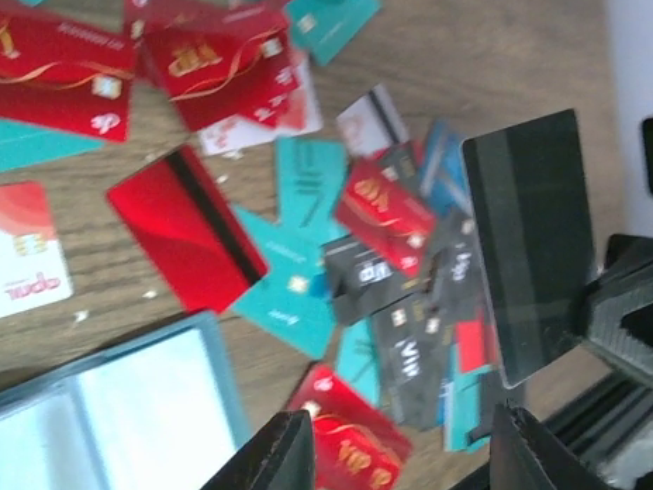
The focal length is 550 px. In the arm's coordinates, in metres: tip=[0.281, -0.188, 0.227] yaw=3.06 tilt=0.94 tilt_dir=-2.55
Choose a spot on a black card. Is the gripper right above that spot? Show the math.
Black card: at (524, 168)
Going straight down, the gripper lands at: (46, 354)
Error right in the image ≈ 0.081 m
Error up in the image ≈ 0.065 m
Image right, in the arm's axes = (cos(yaw), sin(yaw)) = (cos(3.06), sin(3.06)) = (-0.997, 0.082)
Image up, in the arm's axes = (-sin(yaw), cos(yaw)) = (-0.082, -0.997)
Move = error right · image right + error up · image up = 0.081 · (-0.997, 0.082) + 0.065 · (-0.082, -0.997) = (-0.086, -0.058) m
Goal = tip + move = (0.281, -0.188) + (-0.086, -0.058) = (0.195, -0.246) m
Length of the move = √((-0.086)² + (-0.058)²) = 0.104 m
Lined up (within 0.02 m)? 0.104 ≥ 0.02, so no
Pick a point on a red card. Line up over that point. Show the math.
Red card: at (170, 203)
Going straight down, the gripper lands at: (46, 354)
Error right in the image ≈ 0.053 m
Error up in the image ≈ 0.074 m
Image right, in the arm's axes = (cos(yaw), sin(yaw)) = (cos(3.06), sin(3.06)) = (-0.997, 0.082)
Image up, in the arm's axes = (-sin(yaw), cos(yaw)) = (-0.082, -0.997)
Move = error right · image right + error up · image up = 0.053 · (-0.997, 0.082) + 0.074 · (-0.082, -0.997) = (-0.059, -0.069) m
Goal = tip + move = (0.281, -0.188) + (-0.059, -0.069) = (0.222, -0.257) m
Length of the move = √((-0.059)² + (-0.069)²) = 0.091 m
Lined up to begin with (within 0.02 m)? 0.091 ≥ 0.02, so no
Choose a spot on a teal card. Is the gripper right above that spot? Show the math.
Teal card: at (330, 13)
Going straight down, the gripper lands at: (46, 354)
Error right in the image ≈ 0.154 m
Error up in the image ≈ 0.214 m
Image right, in the arm's axes = (cos(yaw), sin(yaw)) = (cos(3.06), sin(3.06)) = (-0.997, 0.082)
Image up, in the arm's axes = (-sin(yaw), cos(yaw)) = (-0.082, -0.997)
Move = error right · image right + error up · image up = 0.154 · (-0.997, 0.082) + 0.214 · (-0.082, -0.997) = (-0.171, -0.201) m
Goal = tip + move = (0.281, -0.188) + (-0.171, -0.201) = (0.110, -0.389) m
Length of the move = √((-0.171)² + (-0.201)²) = 0.264 m
Lined up (within 0.02 m)? 0.264 ≥ 0.02, so no
